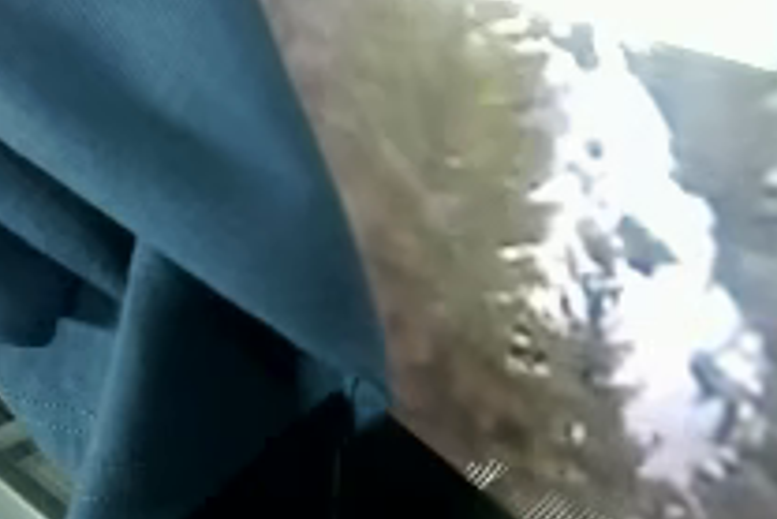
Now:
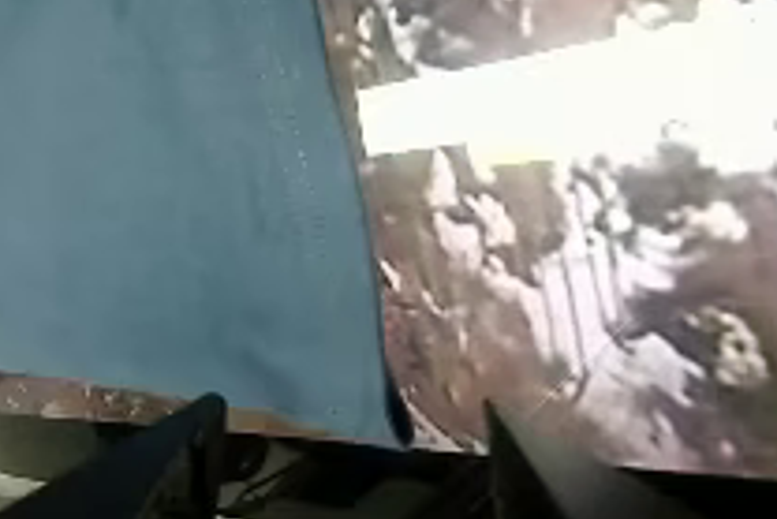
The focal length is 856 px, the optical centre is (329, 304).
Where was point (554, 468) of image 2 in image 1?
on the gripper
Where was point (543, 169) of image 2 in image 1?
moved
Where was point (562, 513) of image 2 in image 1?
on the gripper
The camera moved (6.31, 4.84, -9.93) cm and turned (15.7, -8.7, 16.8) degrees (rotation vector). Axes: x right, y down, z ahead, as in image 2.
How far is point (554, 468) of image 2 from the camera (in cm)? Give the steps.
In image 1: it moves with the camera, so can't triangulate
Estimated depth: about 15.5 cm
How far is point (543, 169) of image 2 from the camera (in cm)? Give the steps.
In image 1: it moved, so can't triangulate
Estimated depth: about 19.4 cm
